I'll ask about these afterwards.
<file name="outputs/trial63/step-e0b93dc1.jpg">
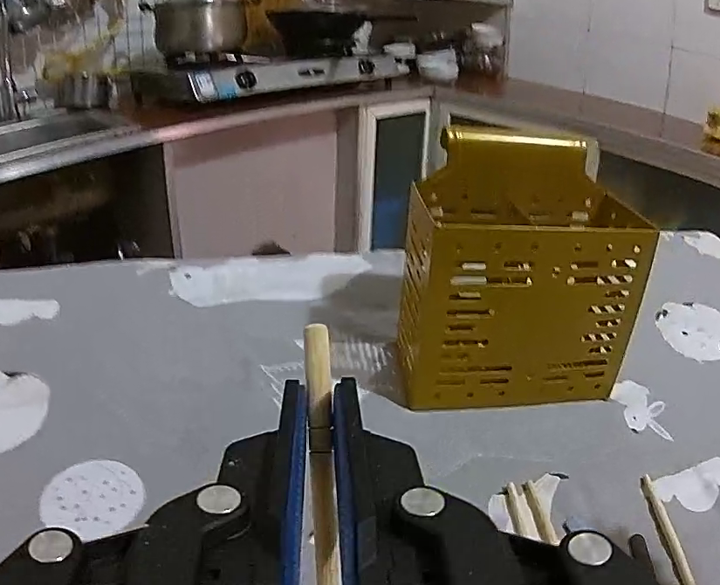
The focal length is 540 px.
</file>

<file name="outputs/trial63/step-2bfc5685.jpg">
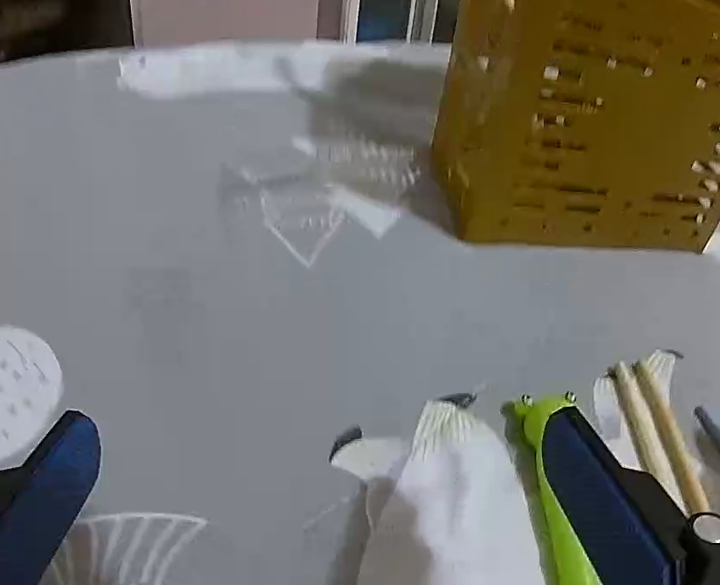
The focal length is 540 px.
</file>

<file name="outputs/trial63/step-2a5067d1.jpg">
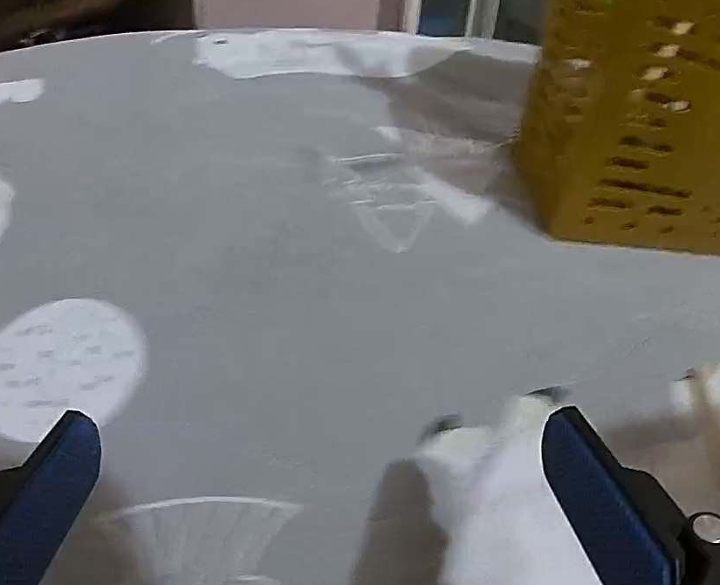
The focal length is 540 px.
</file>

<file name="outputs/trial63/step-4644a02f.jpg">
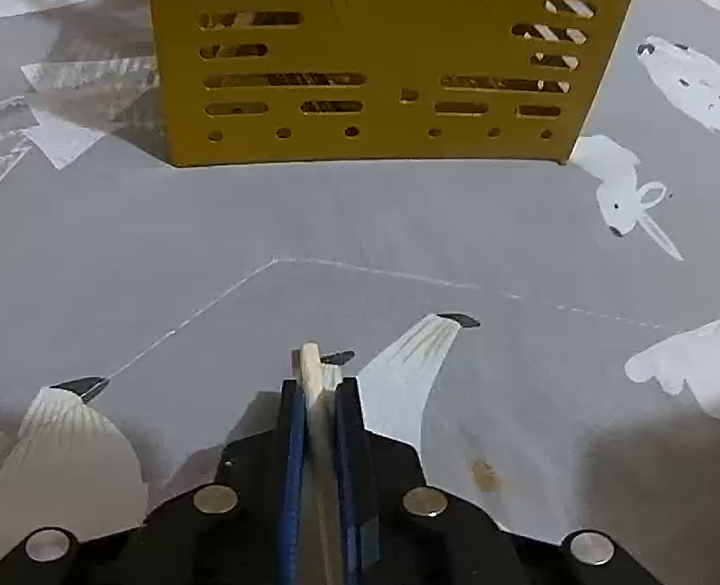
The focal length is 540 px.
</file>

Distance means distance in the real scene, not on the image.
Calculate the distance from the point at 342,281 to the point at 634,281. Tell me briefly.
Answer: ~0.100 meters
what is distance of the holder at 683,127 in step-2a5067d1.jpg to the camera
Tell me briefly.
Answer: Maybe 0.188 meters.
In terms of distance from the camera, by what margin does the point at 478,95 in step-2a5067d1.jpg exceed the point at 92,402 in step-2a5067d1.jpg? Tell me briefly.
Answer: The point at 478,95 in step-2a5067d1.jpg is farther by 0.155 meters.
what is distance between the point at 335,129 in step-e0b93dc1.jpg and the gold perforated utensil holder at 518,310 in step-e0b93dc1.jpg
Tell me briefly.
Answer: About 1.223 meters.
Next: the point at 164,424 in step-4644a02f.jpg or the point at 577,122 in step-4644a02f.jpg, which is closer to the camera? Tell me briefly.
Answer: The point at 164,424 in step-4644a02f.jpg is nearer the lens.
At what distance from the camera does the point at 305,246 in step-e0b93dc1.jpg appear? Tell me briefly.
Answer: The point at 305,246 in step-e0b93dc1.jpg sits about 1.538 meters away.
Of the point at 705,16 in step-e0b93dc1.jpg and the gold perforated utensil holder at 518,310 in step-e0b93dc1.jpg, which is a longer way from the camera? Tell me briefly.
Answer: The point at 705,16 in step-e0b93dc1.jpg sits farther back.
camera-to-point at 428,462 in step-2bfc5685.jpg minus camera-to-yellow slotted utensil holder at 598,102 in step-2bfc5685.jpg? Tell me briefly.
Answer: -0.028 meters.
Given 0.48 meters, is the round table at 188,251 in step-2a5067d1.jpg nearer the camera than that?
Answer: Yes
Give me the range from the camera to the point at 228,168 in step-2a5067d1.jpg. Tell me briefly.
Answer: Looks like 0.237 meters.
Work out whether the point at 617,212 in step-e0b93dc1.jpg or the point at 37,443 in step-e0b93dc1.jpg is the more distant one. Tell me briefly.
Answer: The point at 617,212 in step-e0b93dc1.jpg is further away.
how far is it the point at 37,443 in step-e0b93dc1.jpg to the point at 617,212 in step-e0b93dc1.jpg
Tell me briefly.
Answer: My estimate is 0.416 meters.
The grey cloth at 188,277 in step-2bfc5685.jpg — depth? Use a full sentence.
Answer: The grey cloth at 188,277 in step-2bfc5685.jpg sits about 0.203 meters away.
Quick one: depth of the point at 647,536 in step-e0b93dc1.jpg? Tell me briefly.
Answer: Roughly 0.254 meters.
